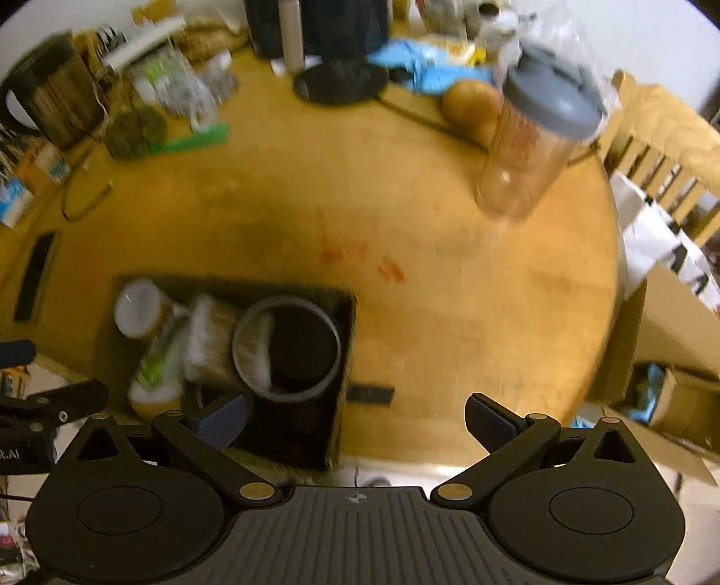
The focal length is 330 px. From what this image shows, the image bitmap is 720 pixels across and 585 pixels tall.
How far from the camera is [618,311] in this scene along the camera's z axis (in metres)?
0.32

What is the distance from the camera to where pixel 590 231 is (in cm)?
35.0

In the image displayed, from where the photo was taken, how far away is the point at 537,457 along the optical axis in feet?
0.23

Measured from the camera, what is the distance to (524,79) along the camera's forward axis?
19.3 cm

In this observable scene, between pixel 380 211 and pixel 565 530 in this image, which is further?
pixel 380 211

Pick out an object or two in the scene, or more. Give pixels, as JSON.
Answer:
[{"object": "black air fryer", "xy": [333, 22]}, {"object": "brown cardboard box", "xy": [346, 324]}, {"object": "clear shaker bottle", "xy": [535, 139]}, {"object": "wooden chair", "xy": [662, 149]}]

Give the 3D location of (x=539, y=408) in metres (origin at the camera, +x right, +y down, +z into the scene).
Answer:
(0.181, 0.094, 0.289)

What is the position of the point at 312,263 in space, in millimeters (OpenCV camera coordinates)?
(-45, -51, 344)

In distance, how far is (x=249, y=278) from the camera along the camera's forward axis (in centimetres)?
33.9

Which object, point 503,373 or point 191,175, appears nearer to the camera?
point 503,373

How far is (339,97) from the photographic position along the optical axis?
1.372 ft

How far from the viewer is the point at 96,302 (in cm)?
34.0

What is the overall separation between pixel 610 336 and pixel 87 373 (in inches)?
24.52

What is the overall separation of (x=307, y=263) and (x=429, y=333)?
0.14m

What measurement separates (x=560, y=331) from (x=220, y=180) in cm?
44.5

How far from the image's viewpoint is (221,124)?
1.403ft

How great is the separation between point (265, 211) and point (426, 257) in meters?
0.19
